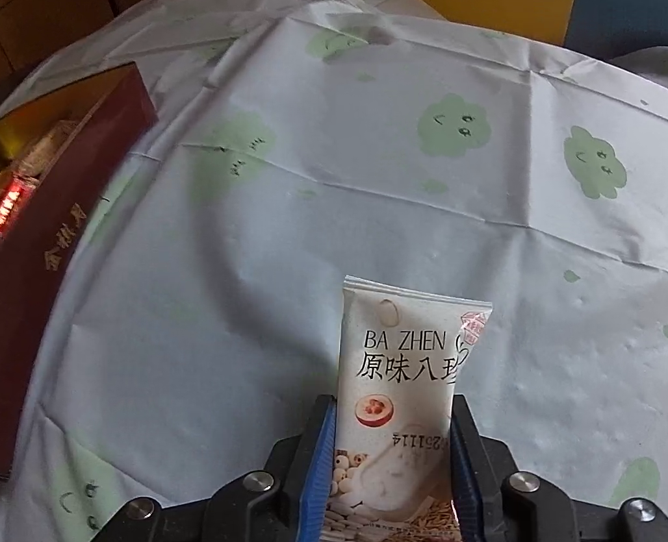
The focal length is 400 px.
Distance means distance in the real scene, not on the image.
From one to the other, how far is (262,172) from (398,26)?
20.0 centimetres

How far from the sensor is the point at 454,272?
16.9cm

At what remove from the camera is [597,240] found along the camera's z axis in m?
0.171

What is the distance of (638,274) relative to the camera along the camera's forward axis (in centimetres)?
15.8

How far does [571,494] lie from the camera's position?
4.39 inches

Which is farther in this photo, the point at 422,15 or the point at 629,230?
the point at 422,15

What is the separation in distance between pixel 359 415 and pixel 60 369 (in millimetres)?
156

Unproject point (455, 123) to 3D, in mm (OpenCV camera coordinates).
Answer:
(72, -92, 225)

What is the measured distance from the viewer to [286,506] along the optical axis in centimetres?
6.9

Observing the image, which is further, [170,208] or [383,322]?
[170,208]

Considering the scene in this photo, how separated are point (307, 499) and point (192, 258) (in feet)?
0.459

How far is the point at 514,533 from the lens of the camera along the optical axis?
0.058 metres

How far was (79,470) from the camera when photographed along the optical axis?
5.29 inches

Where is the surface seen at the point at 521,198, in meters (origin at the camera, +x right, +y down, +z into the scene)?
(0.096, -0.039, 0.189)

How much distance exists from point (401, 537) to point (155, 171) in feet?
0.772

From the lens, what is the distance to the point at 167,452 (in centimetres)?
13.8

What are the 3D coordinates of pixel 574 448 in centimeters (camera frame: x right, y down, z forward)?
(9.0, 6.8, 12.1)

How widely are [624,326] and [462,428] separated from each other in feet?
0.370

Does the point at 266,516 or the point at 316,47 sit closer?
the point at 266,516

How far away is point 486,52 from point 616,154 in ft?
0.444

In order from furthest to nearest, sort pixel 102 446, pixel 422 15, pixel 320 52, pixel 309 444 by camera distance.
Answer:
pixel 422 15
pixel 320 52
pixel 102 446
pixel 309 444

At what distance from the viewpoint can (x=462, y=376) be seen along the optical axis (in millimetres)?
144

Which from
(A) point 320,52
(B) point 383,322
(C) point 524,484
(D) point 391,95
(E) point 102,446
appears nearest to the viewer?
(C) point 524,484
